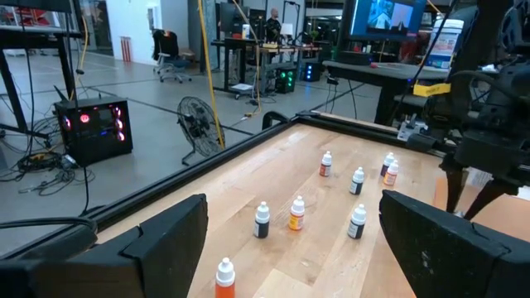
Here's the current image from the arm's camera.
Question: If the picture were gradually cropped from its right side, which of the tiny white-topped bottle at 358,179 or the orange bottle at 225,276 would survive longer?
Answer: the orange bottle

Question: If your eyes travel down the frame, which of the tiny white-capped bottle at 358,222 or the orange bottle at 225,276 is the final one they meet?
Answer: the orange bottle

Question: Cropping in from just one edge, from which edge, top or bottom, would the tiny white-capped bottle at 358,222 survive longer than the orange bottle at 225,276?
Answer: bottom

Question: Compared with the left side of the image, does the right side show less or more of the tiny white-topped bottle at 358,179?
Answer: more

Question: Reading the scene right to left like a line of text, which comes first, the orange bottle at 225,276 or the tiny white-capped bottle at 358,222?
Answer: the tiny white-capped bottle

